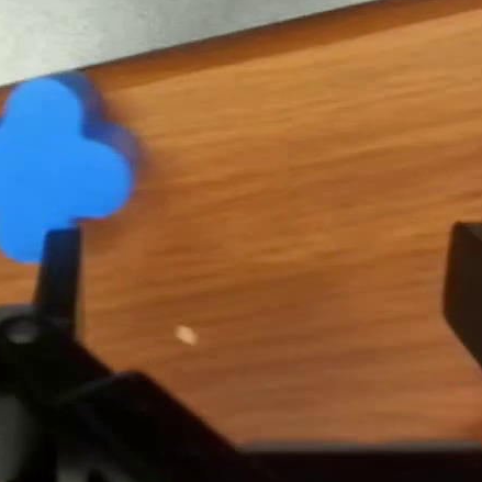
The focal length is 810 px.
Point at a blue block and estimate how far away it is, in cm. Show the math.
Position in the image: (38, 164)
Edge pixels: (3, 113), (85, 218)
Span in pixels = √((85 - 3)² + (218 - 113)²) = 133 px
Actual span ≈ 3.4 cm
Depth = focal length · actual span / span in pixels = 810 · 3.4 / 133 = 20.7 cm
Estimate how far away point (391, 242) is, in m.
0.223
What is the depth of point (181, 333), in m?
0.235
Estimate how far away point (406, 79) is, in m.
0.214
